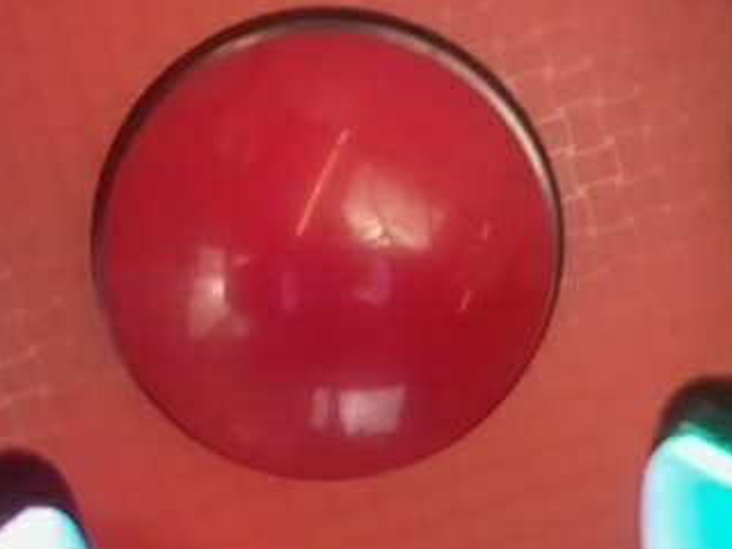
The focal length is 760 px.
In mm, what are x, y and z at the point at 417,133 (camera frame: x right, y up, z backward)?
(8, 21, -111)

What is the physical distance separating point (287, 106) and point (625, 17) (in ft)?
0.25

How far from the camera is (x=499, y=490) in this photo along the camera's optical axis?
157 mm

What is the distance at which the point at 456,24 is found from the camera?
0.473 feet

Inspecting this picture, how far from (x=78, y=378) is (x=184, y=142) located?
2.47 inches

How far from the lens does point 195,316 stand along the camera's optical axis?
0.12 m

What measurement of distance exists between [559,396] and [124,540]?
0.09 meters

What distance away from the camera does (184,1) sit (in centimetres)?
14.2

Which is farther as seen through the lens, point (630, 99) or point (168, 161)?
point (630, 99)

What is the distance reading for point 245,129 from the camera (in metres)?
0.11

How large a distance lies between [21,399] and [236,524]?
0.05 m

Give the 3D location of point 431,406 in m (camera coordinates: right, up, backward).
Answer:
(0.010, -0.020, -0.119)

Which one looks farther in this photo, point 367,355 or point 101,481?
point 101,481

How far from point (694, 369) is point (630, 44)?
68 millimetres

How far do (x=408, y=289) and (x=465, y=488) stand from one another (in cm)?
6.2

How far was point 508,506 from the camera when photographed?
6.20 inches

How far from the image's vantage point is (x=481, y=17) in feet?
0.47

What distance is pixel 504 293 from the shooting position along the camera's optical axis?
0.12 meters

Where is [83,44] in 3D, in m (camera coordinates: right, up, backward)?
(-0.054, 0.044, -0.142)

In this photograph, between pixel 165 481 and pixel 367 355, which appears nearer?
pixel 367 355

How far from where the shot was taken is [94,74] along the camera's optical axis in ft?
0.47
